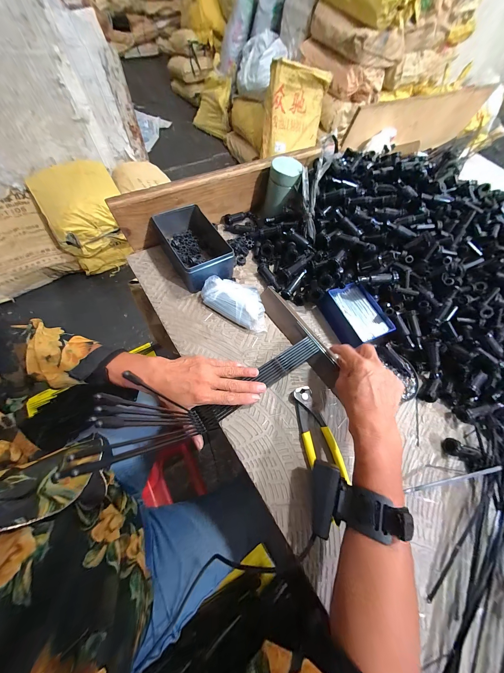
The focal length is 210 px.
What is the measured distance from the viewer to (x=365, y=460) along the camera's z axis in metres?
0.229

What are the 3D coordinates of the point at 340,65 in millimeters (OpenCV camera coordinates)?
(536, -1640, 1296)

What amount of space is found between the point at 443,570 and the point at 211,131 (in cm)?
286.1

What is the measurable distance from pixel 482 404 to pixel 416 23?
2.235m

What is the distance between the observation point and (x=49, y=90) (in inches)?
41.92

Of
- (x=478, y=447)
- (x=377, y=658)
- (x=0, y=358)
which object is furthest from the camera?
(x=478, y=447)

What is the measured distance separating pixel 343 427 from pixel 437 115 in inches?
35.67

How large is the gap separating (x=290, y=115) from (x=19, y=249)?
6.041ft

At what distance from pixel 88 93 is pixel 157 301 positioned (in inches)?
63.37

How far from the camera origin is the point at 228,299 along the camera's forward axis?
378 mm

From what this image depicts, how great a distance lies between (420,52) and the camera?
140.3 centimetres

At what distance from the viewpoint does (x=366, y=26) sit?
1191 mm

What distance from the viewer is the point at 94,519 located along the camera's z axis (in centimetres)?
25.4

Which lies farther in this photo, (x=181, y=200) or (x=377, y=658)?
(x=181, y=200)

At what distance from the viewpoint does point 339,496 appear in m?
0.237

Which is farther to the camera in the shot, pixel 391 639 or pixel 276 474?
pixel 276 474

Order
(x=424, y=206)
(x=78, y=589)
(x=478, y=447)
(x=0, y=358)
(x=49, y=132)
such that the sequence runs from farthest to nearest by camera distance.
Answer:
(x=49, y=132) > (x=424, y=206) > (x=478, y=447) > (x=0, y=358) > (x=78, y=589)

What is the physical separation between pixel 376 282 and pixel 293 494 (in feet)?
1.166

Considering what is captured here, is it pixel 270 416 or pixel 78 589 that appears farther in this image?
pixel 270 416

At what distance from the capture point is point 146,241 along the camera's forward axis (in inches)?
17.17

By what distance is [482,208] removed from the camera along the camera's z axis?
35.9cm

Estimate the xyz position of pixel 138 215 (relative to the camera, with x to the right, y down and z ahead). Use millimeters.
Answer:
(-201, -213, 378)

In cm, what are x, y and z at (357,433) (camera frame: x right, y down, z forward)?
(12.1, 11.1, 24.4)
